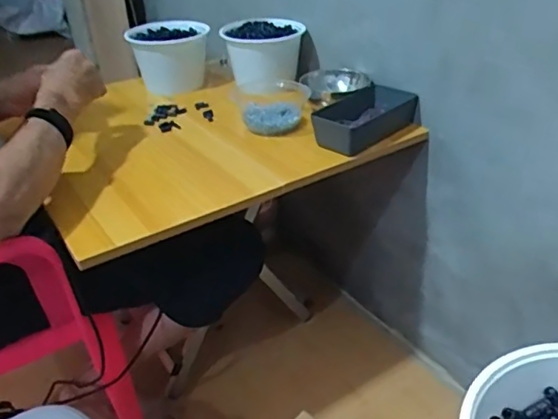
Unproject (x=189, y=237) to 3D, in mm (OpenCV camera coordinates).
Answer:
(-127, 39, 787)

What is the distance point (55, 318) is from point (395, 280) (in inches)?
26.57

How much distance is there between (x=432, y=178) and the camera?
97.1 centimetres

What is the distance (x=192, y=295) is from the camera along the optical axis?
0.88 m

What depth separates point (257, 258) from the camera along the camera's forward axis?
95.3 cm

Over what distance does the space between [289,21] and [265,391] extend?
30.32 inches

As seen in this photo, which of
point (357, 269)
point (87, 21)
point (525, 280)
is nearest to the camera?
point (525, 280)

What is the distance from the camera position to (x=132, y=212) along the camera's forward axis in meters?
0.78

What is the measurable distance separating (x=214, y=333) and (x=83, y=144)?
0.53 metres

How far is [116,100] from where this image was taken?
1.10 m

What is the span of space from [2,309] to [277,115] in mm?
528

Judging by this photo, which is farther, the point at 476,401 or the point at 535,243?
the point at 535,243

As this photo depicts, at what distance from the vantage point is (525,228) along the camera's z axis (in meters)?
0.83

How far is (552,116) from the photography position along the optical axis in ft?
2.40

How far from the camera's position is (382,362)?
1.17 metres

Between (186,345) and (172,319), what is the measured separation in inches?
6.72

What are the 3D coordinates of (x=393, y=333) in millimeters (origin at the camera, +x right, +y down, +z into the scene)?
(256, 277, 1238)

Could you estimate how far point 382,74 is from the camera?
0.98m

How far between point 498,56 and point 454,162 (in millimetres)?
199

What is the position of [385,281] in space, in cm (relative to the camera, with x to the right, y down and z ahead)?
(23.3, 15.8, 121.3)

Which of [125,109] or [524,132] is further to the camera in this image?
[125,109]

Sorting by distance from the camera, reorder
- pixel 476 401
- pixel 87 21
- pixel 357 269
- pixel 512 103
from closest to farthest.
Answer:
pixel 476 401
pixel 512 103
pixel 357 269
pixel 87 21
